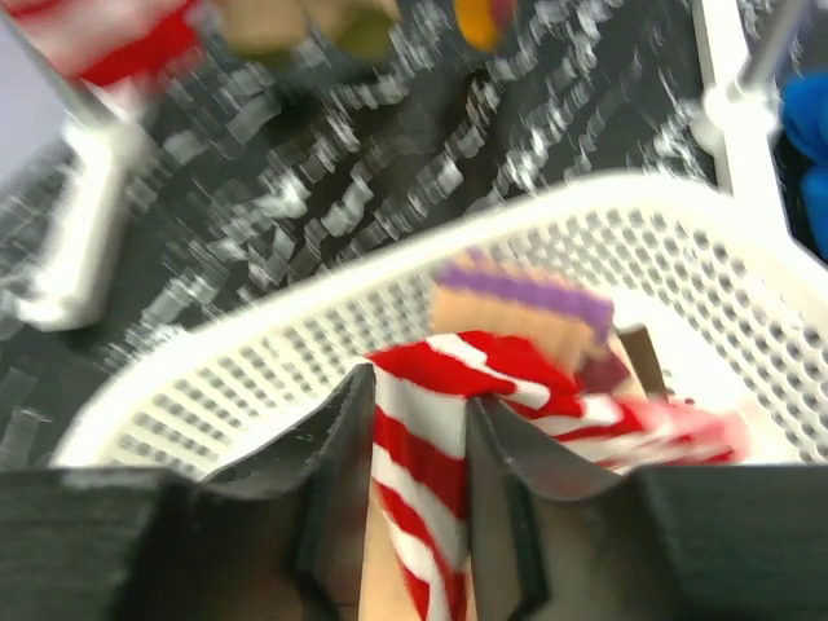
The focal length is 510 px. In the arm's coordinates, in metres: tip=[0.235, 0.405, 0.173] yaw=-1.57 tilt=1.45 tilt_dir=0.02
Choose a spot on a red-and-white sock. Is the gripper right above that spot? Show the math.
Red-and-white sock: pixel (498, 369)
Going straight down, the gripper lands at: (413, 382)
Gap right in the image ≈ 0.025 m
Gap up in the image ≈ -0.004 m
Image right, in the arm's axes = (cos(yaw), sin(yaw)) = (cos(-1.57), sin(-1.57)) = (0.001, -1.000)
Image up, in the arm's axes = (-sin(yaw), cos(yaw)) = (1.000, 0.001)
Move = gap right × image right + gap up × image up = 0.025 × (0.001, -1.000) + (-0.004) × (1.000, 0.001) = (-0.004, -0.025) m
New position = tip + move = (0.235, 0.405) + (-0.004, -0.025) = (0.231, 0.380) m
Distance to move = √((-0.004)² + (-0.025)²) = 0.025 m
Lined up (within 0.02 m)? 0.025 ≥ 0.02, so no
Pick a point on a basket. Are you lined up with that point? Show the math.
Basket: pixel (388, 300)
Going straight down, the gripper lands at: (413, 382)
Gap right in the image ≈ -0.025 m
Gap up in the image ≈ 0.089 m
Image right, in the arm's axes = (cos(yaw), sin(yaw)) = (cos(-1.57), sin(-1.57)) = (0.001, -1.000)
Image up, in the arm's axes = (-sin(yaw), cos(yaw)) = (1.000, 0.001)
Move = gap right × image right + gap up × image up = -0.025 × (0.001, -1.000) + 0.089 × (1.000, 0.001) = (0.089, 0.025) m
New position = tip + move = (0.235, 0.405) + (0.089, 0.025) = (0.324, 0.430) m
Distance to move = √(0.089² + 0.025²) = 0.092 m
Lined up (within 0.02 m)? 0.092 ≥ 0.02, so no
